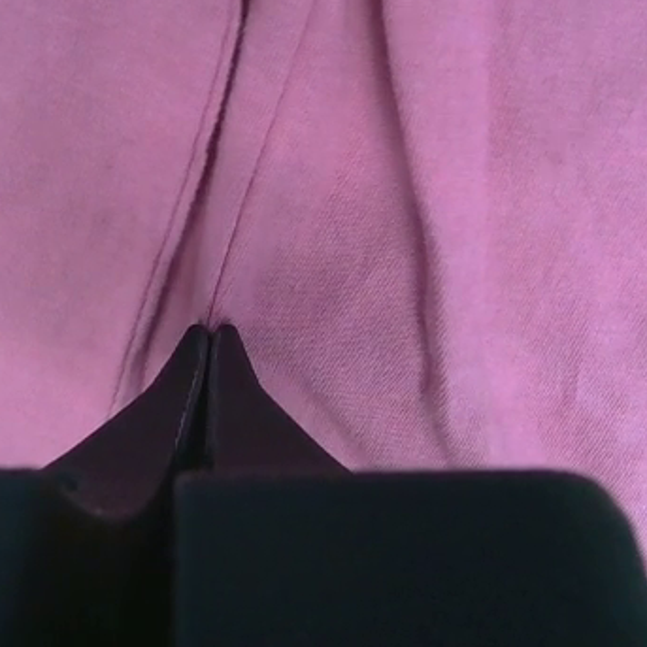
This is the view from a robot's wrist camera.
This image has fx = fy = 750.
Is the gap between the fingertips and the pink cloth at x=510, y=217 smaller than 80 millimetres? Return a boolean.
True
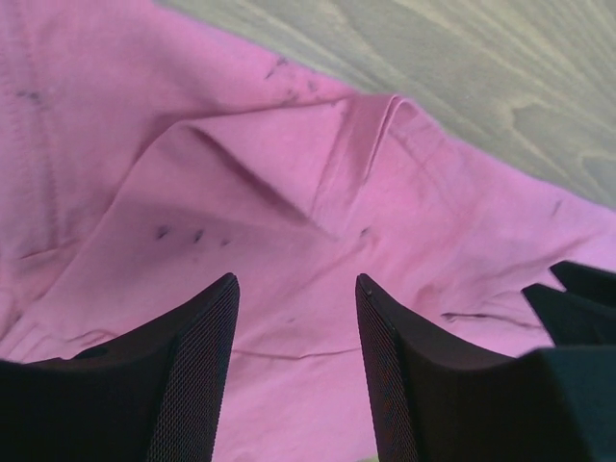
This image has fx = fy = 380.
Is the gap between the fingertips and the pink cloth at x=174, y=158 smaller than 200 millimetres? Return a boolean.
True
